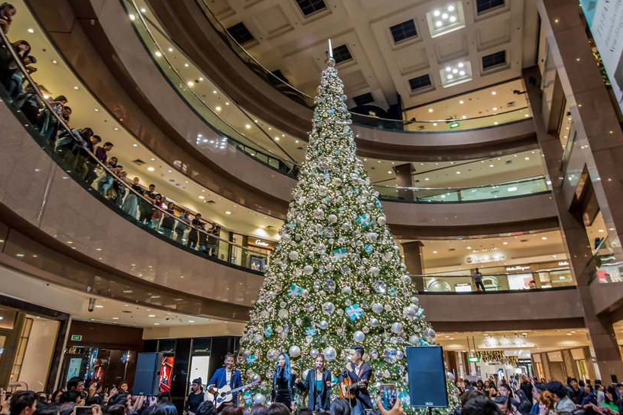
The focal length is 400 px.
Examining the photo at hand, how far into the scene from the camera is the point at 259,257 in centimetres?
1369

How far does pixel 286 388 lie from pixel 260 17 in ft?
51.5

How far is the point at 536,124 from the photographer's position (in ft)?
59.7

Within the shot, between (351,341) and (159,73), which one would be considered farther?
(159,73)

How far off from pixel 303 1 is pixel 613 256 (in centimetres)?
1425

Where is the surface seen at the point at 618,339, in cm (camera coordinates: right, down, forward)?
(1123, 482, 1425)

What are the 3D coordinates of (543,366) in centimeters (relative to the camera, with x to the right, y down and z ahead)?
(1275, 875, 2154)

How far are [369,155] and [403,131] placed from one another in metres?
2.19

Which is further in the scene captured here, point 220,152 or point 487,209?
point 487,209

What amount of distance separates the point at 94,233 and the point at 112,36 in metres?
4.62

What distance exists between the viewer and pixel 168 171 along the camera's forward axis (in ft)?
42.7

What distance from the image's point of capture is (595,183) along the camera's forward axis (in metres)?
10.6

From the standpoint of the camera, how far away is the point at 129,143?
11.9 metres

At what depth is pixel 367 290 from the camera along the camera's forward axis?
7498mm

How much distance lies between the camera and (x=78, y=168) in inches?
302

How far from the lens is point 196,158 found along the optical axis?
1277 cm

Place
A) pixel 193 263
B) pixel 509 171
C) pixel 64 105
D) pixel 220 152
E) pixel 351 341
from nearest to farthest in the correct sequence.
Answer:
pixel 351 341 → pixel 64 105 → pixel 193 263 → pixel 220 152 → pixel 509 171

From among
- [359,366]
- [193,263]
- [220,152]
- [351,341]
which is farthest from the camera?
[220,152]

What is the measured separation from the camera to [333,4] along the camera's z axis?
16740 millimetres

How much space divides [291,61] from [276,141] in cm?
396

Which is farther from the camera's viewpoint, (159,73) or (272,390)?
(159,73)

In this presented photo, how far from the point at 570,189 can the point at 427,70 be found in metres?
9.23

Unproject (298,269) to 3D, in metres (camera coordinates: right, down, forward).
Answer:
(-0.24, 1.20, 7.77)
